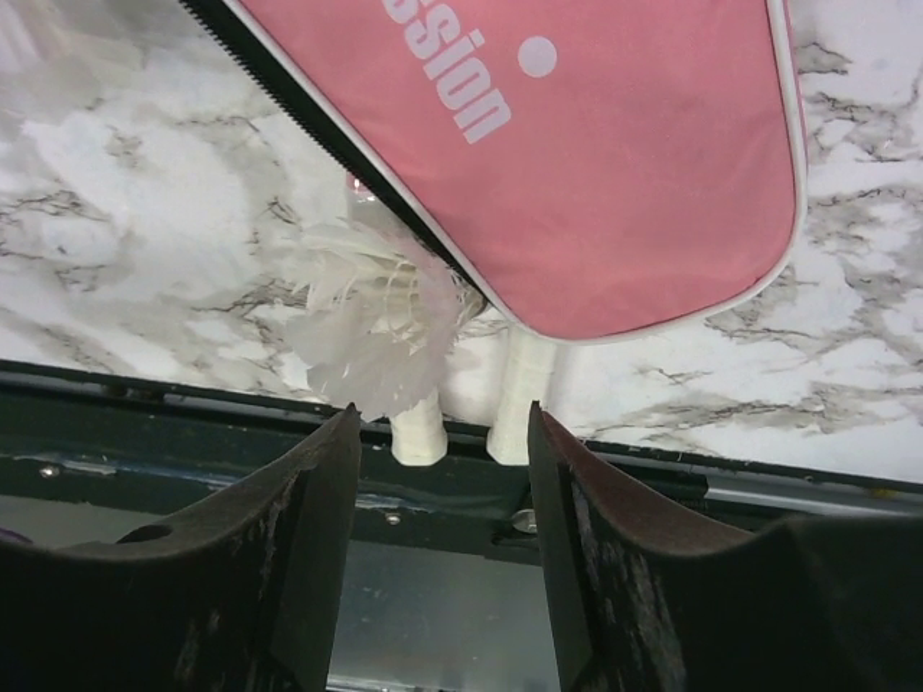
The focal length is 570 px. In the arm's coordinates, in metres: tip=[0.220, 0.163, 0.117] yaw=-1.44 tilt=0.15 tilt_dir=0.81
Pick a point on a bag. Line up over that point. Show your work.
Bag: at (597, 157)
Spot straight below the gripper: (460, 307)
Error right in the image ≈ 0.039 m
Error up in the image ≈ 0.045 m
Image right, in the arm's axes = (cos(yaw), sin(yaw)) = (cos(-1.44), sin(-1.44)) = (0.130, -0.991)
Image up, in the arm's axes = (-sin(yaw), cos(yaw)) = (0.991, 0.130)
Move = error right · image right + error up · image up = 0.039 · (0.130, -0.991) + 0.045 · (0.991, 0.130) = (0.050, -0.033) m
New position = tip + move = (0.220, 0.163) + (0.050, -0.033) = (0.270, 0.130) m
Distance to move = √(0.050² + (-0.033)²) = 0.060 m
Lined up to begin with (within 0.02 m)? 0.060 ≥ 0.02, so no
